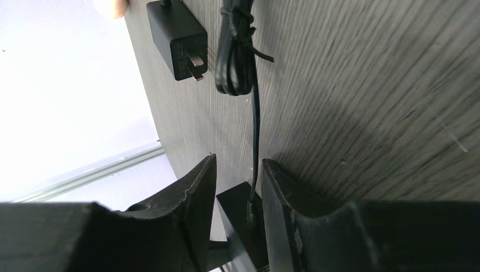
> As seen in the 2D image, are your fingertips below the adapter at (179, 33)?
Yes.
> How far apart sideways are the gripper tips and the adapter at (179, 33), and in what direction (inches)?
Maybe 1.5 in to the left.
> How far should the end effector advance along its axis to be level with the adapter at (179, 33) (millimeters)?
Around 67 mm forward.
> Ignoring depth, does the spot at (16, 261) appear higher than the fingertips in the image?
No.
